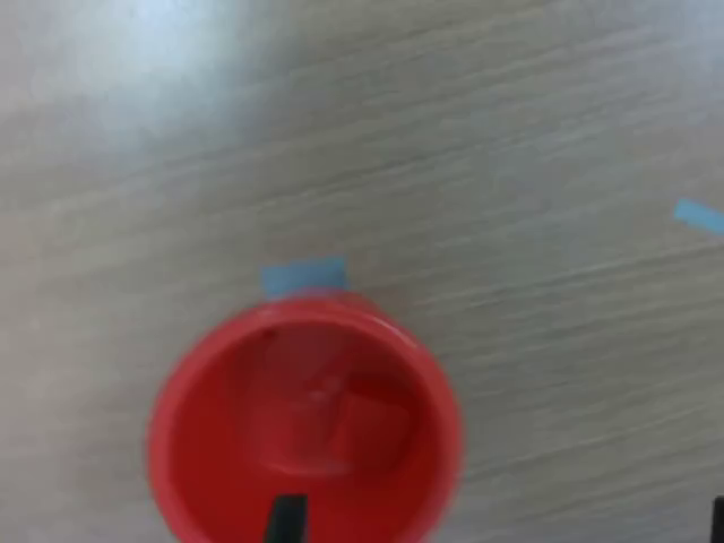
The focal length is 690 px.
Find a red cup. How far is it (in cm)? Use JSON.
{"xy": [310, 396], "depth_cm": 27.8}
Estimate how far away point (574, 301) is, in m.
0.28
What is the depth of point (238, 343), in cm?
20.6
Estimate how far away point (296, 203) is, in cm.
27.2
